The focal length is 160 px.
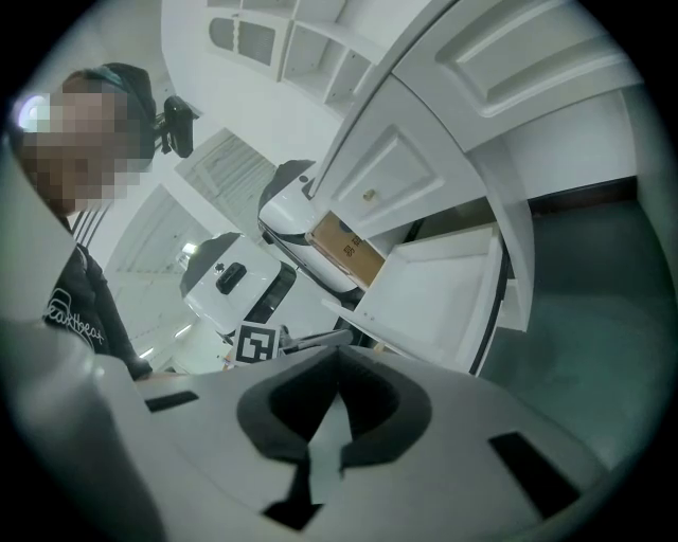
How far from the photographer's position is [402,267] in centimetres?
54.6

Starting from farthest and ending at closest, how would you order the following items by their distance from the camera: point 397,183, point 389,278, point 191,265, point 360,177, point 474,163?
point 191,265, point 389,278, point 360,177, point 397,183, point 474,163

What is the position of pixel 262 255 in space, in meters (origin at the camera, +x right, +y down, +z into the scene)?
(-0.412, -0.073, 0.811)

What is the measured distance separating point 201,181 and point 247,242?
2.098 meters

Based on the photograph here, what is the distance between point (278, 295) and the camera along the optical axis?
0.768 metres

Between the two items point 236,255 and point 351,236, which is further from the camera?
point 236,255

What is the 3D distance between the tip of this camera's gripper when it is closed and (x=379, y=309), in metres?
0.439

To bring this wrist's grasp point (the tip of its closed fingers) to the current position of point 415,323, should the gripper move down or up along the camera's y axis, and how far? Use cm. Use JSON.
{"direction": "down", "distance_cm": 9.3}

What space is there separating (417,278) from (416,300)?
0.248 ft

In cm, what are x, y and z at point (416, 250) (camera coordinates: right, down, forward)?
(24.8, -6.0, 47.7)

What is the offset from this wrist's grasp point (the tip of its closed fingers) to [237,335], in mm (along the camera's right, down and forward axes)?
(-134, 39, 86)

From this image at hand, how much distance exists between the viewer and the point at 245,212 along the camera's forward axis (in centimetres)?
362.8

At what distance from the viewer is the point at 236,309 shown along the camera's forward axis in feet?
2.176

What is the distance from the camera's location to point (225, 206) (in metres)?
2.696

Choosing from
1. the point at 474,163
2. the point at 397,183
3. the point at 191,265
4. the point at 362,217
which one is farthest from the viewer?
the point at 191,265

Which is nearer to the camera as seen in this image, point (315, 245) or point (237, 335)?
point (237, 335)

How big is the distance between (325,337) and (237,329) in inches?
5.35

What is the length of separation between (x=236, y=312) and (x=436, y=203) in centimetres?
83.6

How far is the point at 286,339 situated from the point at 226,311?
23.73 inches

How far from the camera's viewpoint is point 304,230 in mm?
870

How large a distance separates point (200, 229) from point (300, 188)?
299.5cm

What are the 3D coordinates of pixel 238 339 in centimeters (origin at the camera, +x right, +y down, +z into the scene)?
(-13.9, 9.7, 19.1)

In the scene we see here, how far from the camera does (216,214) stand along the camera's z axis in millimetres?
1291

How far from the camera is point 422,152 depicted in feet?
0.633

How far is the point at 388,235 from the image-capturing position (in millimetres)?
556

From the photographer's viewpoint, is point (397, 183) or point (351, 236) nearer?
point (397, 183)

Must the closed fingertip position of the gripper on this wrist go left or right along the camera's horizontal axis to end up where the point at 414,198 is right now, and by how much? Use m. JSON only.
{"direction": "right", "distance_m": 0.151}
